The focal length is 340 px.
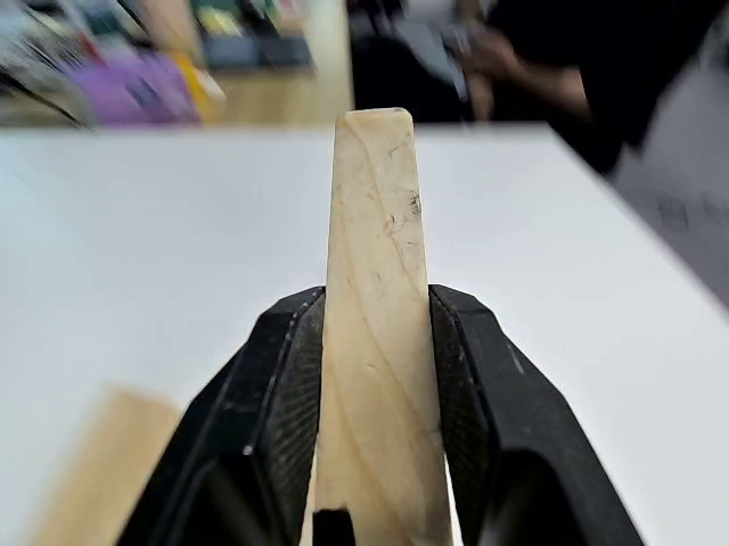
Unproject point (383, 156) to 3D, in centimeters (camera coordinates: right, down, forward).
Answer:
(0.4, -4.4, 11.9)

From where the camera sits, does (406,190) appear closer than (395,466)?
No

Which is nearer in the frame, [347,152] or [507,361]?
[507,361]

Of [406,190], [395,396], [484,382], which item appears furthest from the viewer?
[406,190]

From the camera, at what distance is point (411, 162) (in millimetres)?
117

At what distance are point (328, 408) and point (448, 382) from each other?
0.029 meters

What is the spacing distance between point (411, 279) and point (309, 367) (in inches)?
1.52

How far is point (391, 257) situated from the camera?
0.101 metres

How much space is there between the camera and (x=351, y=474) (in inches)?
3.03

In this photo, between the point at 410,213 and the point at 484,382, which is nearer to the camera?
the point at 484,382

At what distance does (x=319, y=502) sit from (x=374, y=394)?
0.026 m

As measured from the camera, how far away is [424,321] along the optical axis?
0.298 feet

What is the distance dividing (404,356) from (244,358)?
0.039 m

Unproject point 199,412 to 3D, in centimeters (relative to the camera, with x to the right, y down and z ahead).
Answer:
(-2.8, 2.1, 5.8)

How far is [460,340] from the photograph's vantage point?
66 millimetres

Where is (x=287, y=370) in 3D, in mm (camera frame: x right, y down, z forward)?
(-15, 16, 63)

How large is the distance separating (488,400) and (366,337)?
39 mm

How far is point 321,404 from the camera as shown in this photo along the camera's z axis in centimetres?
8.3

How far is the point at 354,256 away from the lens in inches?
4.01

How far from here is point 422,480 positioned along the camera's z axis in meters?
0.075

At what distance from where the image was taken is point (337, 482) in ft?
0.253

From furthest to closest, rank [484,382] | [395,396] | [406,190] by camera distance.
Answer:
[406,190] > [395,396] > [484,382]

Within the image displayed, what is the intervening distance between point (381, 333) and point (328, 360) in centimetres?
1.5
